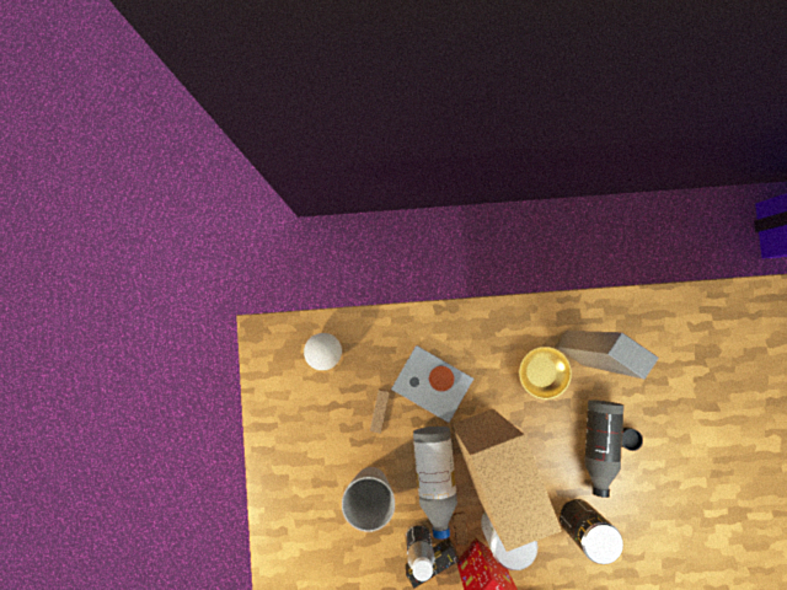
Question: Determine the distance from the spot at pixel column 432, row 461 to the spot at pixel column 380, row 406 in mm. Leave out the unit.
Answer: 135

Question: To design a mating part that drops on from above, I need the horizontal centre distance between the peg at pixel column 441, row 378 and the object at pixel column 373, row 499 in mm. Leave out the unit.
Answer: 231

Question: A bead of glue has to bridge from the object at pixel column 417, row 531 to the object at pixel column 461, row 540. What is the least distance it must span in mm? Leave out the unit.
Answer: 46

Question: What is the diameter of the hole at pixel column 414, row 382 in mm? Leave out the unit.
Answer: 19

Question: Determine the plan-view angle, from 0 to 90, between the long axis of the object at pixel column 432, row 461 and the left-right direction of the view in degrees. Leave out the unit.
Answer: 85

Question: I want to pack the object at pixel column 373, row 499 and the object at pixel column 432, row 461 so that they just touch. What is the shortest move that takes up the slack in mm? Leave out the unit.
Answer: 50

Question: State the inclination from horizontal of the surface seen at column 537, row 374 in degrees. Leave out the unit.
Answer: 0

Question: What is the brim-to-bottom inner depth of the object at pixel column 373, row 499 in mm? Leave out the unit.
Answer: 108

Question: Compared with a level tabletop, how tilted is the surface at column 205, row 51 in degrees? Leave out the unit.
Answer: 90

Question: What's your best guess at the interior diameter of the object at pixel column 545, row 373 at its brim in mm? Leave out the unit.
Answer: 90

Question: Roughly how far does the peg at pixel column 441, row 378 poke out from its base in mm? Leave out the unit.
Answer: 8

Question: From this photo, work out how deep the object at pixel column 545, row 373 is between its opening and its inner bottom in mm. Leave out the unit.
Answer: 24

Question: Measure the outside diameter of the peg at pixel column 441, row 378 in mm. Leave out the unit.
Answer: 46

